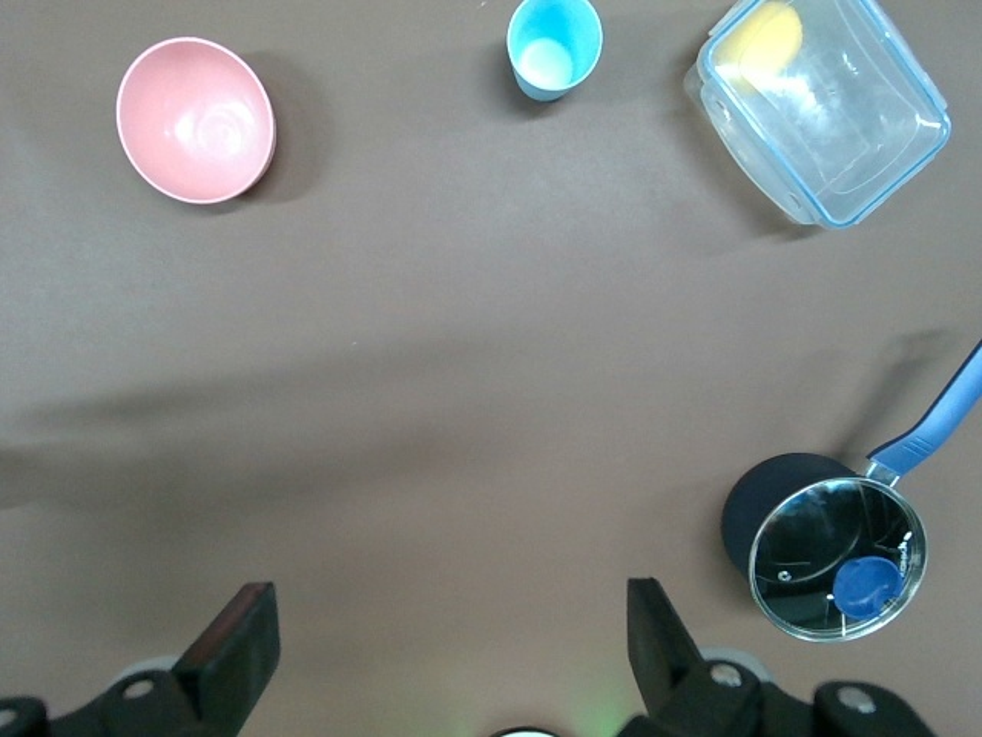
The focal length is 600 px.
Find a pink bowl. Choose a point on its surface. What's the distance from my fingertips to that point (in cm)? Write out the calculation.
Where the fingertips would meet: at (455, 587), depth ≈ 16.4 cm
Pink bowl: at (195, 126), depth ≈ 54.4 cm
Forward = object depth - fingertip depth = 54.4 - 16.4 = 38.0 cm
Right of the fingertips ≈ -26.6 cm
Down from the fingertips ≈ -28.5 cm
Total distance = √(forward² + right² + down²) = √(38.0² + (-26.6)² + (-28.5)²) = 54.4 cm
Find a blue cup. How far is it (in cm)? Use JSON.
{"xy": [554, 34], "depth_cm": 54.0}
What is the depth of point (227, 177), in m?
0.550
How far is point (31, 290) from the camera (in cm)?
58.6
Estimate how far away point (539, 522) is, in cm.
64.2
